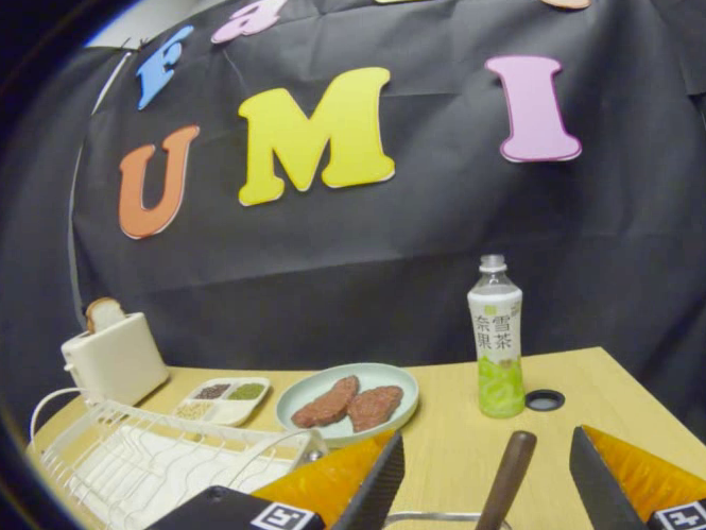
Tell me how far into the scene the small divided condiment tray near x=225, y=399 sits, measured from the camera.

50.9 cm

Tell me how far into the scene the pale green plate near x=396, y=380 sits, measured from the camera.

47.9 cm

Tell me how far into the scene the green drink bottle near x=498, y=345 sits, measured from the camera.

32.0 cm

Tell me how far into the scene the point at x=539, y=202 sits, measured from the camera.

57.9 cm

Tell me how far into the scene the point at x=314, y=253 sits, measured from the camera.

70.9 cm

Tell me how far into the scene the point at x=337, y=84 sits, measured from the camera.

66.6 cm

